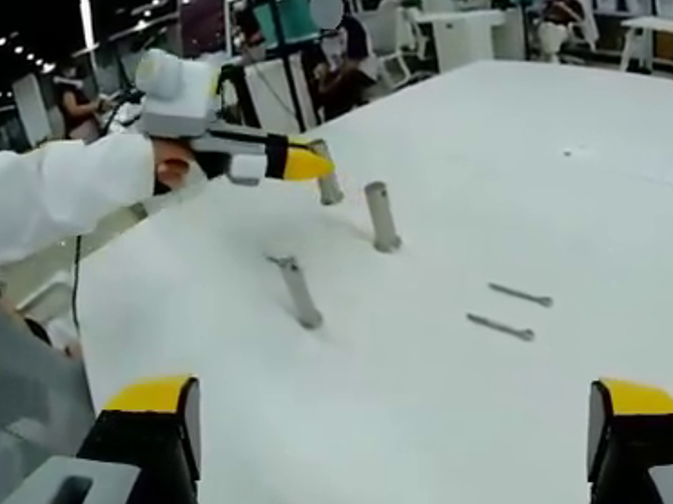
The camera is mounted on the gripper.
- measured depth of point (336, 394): 24.8 centimeters
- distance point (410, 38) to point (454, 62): 44.9 centimeters
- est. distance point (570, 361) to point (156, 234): 52.7 centimeters
